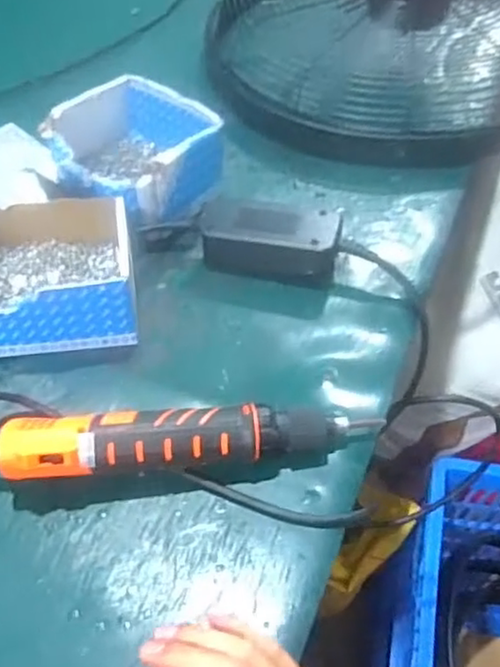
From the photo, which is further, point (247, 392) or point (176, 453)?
point (247, 392)

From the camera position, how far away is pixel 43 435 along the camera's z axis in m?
0.426

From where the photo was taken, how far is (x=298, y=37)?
786mm

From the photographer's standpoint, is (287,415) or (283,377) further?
(283,377)

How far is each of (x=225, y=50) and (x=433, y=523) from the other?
60.6 centimetres

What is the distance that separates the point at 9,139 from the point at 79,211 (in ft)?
0.748

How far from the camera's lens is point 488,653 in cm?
109.6

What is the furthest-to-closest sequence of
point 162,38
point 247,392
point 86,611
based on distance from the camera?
point 162,38
point 247,392
point 86,611

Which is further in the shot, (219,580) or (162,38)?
(162,38)

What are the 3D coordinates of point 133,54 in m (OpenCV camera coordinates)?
(-0.148, -0.337, 0.868)

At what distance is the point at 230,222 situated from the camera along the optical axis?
1.962 feet

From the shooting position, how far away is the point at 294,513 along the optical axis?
0.447 m

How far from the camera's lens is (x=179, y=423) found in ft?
1.439

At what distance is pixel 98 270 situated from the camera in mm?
559

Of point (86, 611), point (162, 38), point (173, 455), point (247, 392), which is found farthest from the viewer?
point (162, 38)

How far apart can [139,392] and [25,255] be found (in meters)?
0.163

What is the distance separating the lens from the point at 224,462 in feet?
1.453

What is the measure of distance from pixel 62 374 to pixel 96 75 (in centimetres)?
49.0

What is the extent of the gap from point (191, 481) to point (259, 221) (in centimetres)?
24.5

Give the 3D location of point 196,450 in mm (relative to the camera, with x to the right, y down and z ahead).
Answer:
(-37, 80, 439)

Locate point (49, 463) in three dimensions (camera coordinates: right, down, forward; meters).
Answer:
(-0.134, 0.087, 0.422)

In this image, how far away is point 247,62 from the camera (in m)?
0.783

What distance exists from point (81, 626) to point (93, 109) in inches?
19.76
